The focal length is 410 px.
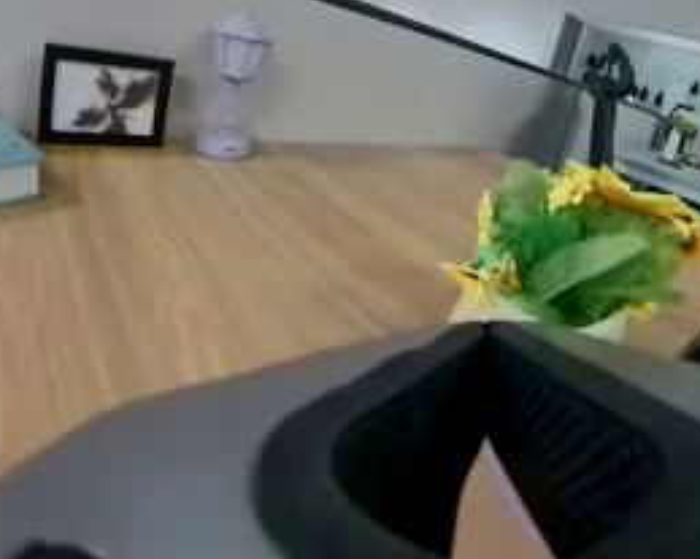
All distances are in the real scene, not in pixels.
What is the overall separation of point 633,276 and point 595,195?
0.175 ft

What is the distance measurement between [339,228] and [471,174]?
0.395 meters

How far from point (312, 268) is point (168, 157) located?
265 millimetres

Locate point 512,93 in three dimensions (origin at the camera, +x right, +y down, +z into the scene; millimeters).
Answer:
(421, -484, 943)

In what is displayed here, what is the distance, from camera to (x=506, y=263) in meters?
0.225

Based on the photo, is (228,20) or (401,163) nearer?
(228,20)

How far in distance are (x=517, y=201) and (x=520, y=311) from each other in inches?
2.61

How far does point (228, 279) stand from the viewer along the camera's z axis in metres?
0.330

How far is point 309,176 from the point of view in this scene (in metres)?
0.548

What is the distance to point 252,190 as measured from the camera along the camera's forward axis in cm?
47.3

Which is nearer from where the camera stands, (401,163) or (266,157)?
(266,157)

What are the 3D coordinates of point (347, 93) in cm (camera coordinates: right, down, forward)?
(-1.7, -31.1, 65.7)

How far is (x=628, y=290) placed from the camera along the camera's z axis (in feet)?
0.667

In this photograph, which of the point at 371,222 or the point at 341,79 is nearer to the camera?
the point at 371,222

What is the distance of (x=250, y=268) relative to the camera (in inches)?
13.67

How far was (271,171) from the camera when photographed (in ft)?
1.761

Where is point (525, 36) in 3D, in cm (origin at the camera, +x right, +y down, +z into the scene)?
(248.2, -350.3, 482.8)

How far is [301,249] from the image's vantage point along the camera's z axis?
389mm

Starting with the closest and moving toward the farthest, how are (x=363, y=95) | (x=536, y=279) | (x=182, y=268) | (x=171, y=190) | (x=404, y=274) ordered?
(x=536, y=279) → (x=182, y=268) → (x=404, y=274) → (x=171, y=190) → (x=363, y=95)

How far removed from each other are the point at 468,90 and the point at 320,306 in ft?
2.412

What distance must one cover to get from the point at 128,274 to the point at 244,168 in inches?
10.14

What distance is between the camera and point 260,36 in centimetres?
45.7

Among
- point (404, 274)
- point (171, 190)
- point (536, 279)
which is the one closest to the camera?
point (536, 279)
